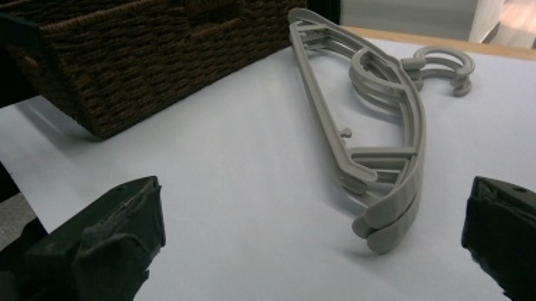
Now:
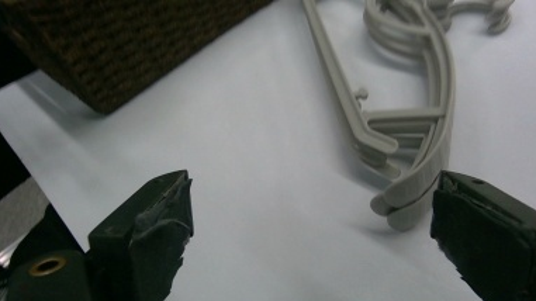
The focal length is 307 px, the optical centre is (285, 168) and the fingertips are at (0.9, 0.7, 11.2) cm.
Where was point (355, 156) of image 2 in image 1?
[338, 188]
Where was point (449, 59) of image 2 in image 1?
[421, 109]
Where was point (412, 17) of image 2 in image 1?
[391, 76]
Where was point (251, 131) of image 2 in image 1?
[242, 162]
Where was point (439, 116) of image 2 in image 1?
[412, 153]
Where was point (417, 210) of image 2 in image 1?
[393, 233]
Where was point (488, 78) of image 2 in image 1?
[455, 130]
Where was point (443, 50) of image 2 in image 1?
[416, 102]
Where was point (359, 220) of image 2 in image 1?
[340, 243]
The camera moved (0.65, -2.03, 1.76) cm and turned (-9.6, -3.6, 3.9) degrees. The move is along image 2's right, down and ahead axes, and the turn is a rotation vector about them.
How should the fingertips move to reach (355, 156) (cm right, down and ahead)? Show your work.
Same point in image 1: (338, 188)
Lens distortion: small
Without the rotation = (338, 188) rotated by (9.6, 3.6, -3.9) degrees = (358, 132)
Disparity in y = 132 − 156 = -24 px
Pixels from centre = 132 − 168 = -36 px
Depth = (focal length × move down − pixels from centre × move ahead) / disparity = (307 × (-2.03) − (-36) × 1.76) / (-24) = (-623.21 − (-63.36)) / (-24) = -559.85 / (-24) = 23.3 cm
Right of the camera = (x − centre x) × depth / focal length = (355 − 285) × 23.3 / 307 = 5.3 cm
Down from the camera = (y − centre y) × depth / focal length = (156 − 168) × 23.3 / 307 = -0.9 cm
Offset = (right, down, depth) − fingertips = (5.3, -0.9, 23.3) − (0.9, 0.7, 11.2) = (4.4, -1.6, 12.1) cm
Between the fingers? no
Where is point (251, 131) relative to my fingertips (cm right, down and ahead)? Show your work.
Same point in image 1: (242, 162)
Lens distortion: small
Without the rotation = (242, 162) rotated by (9.6, 3.6, -3.9) degrees = (259, 112)
Disparity in y = 112 − 131 = -19 px
Pixels from centre = 112 − 168 = -56 px
Depth = (focal length × move down − pixels from centre × move ahead) / disparity = (307 × (-2.03) − (-56) × 1.76) / (-19) = (-623.21 − (-98.56)) / (-19) = -524.65 / (-19) = 27.6 cm
Right of the camera = (x − centre x) × depth / focal length = (251 − 285) × 27.6 / 307 = -3.1 cm
Down from the camera = (y − centre y) × depth / focal length = (131 − 168) × 27.6 / 307 = -3.3 cm
Offset = (right, down, depth) − fingertips = (-3.1, -3.3, 27.6) − (0.9, 0.7, 11.2) = (-4.0, -4.0, 16.4) cm
Between the fingers? no
